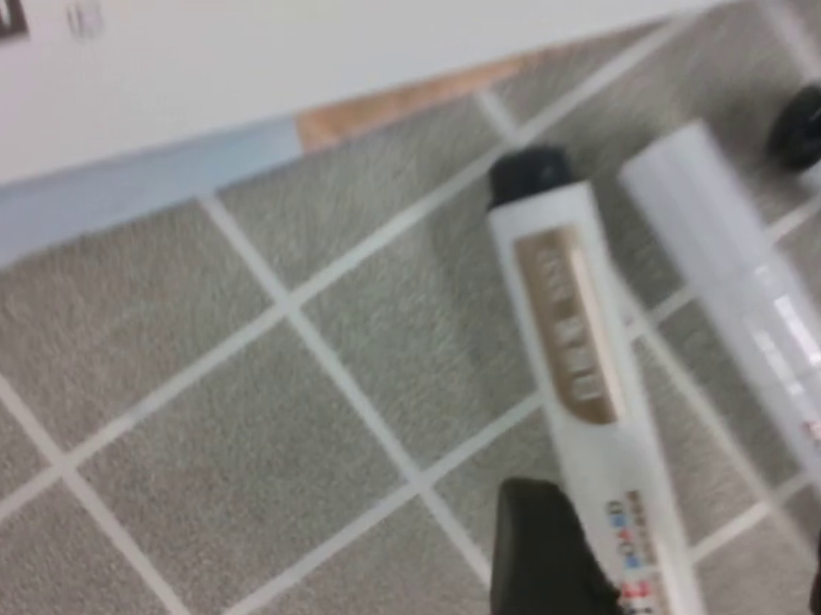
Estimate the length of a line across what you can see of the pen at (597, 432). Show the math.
Real span ≈ 1.6 cm
Endpoints: (554, 445), (651, 416)
Span in pixels = sqrt((651 - 554)^2 + (445 - 416)^2) = 101 px
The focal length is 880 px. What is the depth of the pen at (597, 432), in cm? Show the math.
Depth = focal length * real span / span in pixels = 880 * 1.6 / 101 = 13.9 cm
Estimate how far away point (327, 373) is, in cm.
15.2
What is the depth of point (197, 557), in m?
0.154
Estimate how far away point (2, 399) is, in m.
0.152
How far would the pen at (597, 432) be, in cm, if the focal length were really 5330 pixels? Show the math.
Depth = focal length * real span / span in pixels = 5330 * 1.6 / 101 = 84.4 cm
